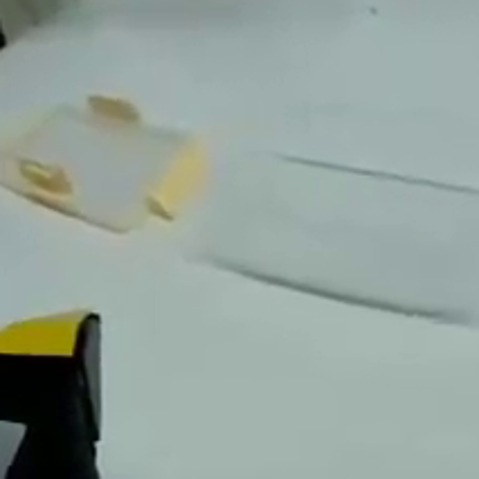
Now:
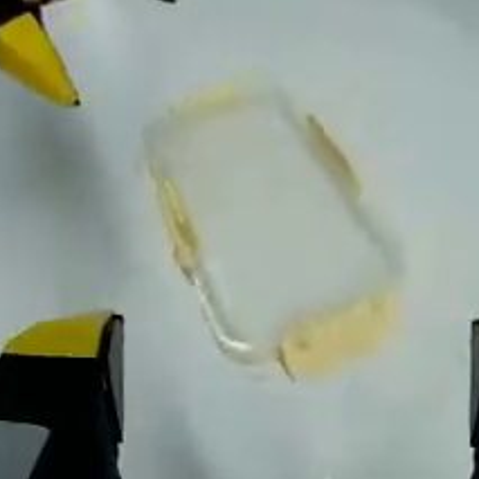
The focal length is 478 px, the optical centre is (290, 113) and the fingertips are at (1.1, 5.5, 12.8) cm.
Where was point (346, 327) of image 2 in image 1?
[178, 175]
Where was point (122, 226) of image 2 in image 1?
[10, 220]
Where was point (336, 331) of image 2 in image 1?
[173, 180]
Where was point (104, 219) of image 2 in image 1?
out of view
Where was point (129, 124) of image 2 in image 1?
out of view
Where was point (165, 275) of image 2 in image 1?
[55, 223]
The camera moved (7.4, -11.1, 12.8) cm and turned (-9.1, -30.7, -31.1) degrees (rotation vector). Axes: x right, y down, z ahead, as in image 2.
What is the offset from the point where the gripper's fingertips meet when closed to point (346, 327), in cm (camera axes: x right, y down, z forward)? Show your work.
Match in image 1: (178, 175)
Lens distortion: too large to triangulate
Depth by eye ≈ 21.7 cm
Right of the camera ≈ 2.8 cm
Down from the camera ≈ 10.6 cm
From the fingertips = (right, down, depth) − fingertips = (2.8, 10.6, 21.7) − (1.1, 5.5, 12.8) = (1.7, 5.1, 8.9) cm
Between the fingers? no
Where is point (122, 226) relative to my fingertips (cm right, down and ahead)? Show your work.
Match in image 1: (10, 220)
Lens distortion: too large to triangulate
Depth by eye ≈ 26.3 cm
Right of the camera ≈ -9.9 cm
Down from the camera ≈ 6.7 cm
From the fingertips = (right, down, depth) − fingertips = (-9.9, 6.7, 26.3) − (1.1, 5.5, 12.8) = (-11.0, 1.2, 13.5) cm
Between the fingers? no
